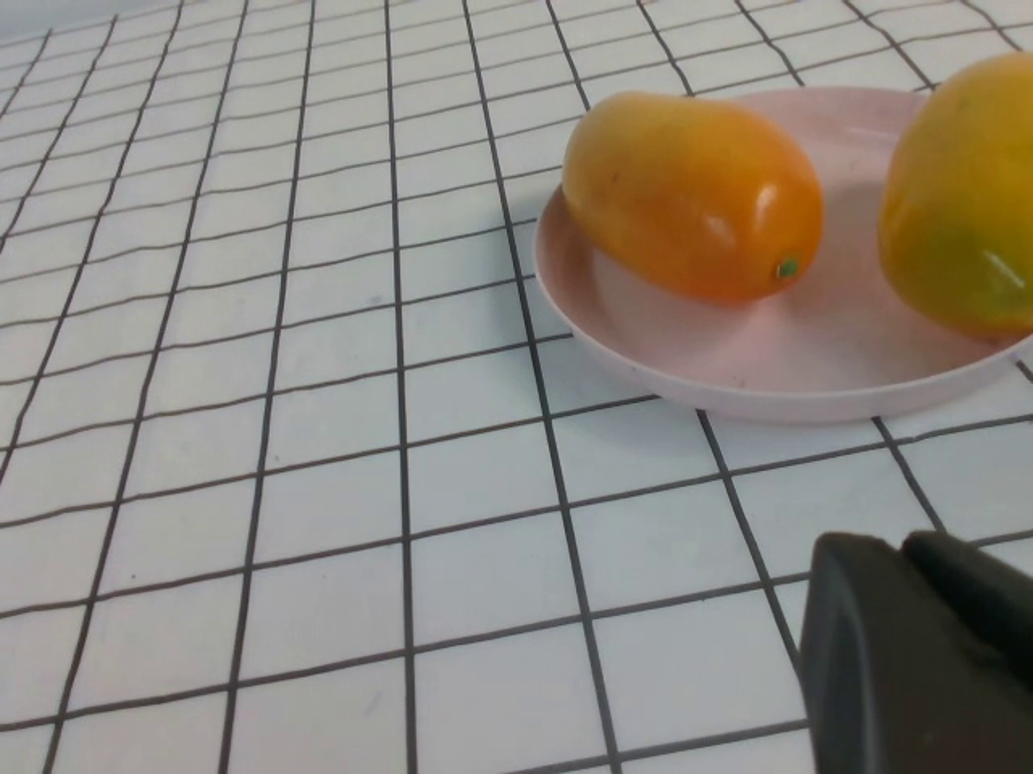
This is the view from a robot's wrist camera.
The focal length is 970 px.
Operator: Give me the width of the fruit near (690, 189), please.
Robot: Approximately 64 millimeters
